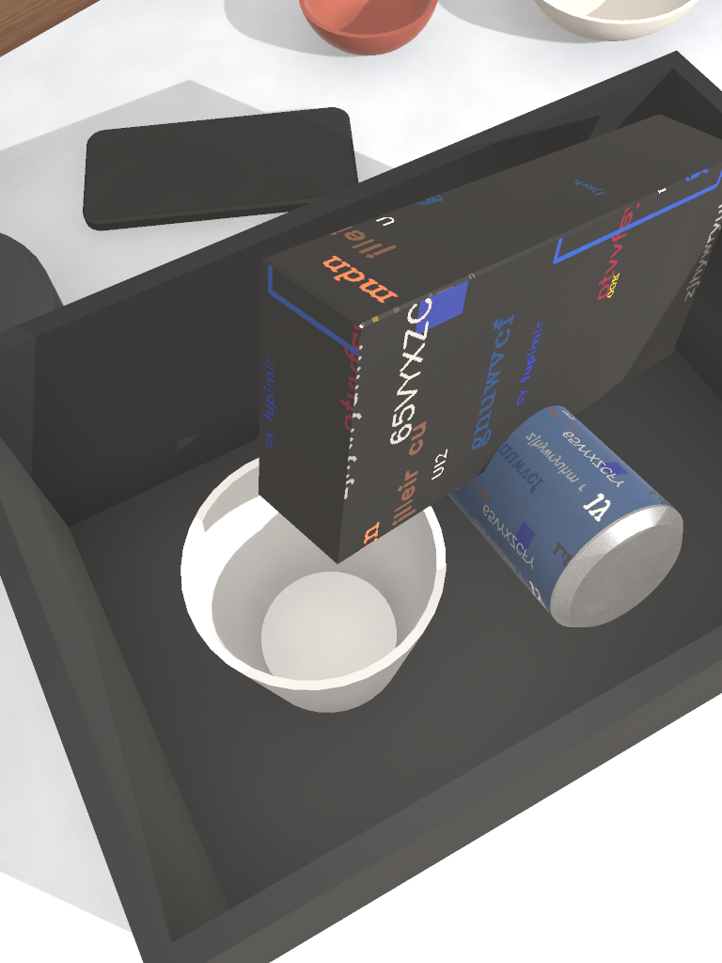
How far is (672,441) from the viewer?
0.402m

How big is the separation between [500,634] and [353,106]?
0.322 meters

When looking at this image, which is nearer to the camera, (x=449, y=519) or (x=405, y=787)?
(x=405, y=787)

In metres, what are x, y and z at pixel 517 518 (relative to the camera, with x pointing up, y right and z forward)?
(-0.012, 0.051, 0.295)

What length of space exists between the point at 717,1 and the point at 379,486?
461 millimetres

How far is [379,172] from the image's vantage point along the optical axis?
0.490 metres

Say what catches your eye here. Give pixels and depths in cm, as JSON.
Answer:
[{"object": "phone", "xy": [216, 167], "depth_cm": 48.5}, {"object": "box", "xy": [473, 323], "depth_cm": 24.8}]

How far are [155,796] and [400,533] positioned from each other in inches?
4.72

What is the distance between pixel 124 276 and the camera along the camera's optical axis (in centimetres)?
46.2

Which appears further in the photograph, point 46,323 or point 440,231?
point 46,323

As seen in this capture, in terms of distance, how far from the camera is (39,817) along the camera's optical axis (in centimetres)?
33.8

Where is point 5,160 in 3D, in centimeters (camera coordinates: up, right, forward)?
(18.0, -20.0, 50.5)

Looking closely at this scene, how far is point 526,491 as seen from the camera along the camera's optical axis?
294 mm

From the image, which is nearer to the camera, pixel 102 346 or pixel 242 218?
pixel 102 346

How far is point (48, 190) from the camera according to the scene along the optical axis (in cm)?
49.3

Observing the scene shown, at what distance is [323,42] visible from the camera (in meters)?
0.543

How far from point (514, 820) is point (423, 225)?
0.216 m

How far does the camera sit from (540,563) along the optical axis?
0.942ft
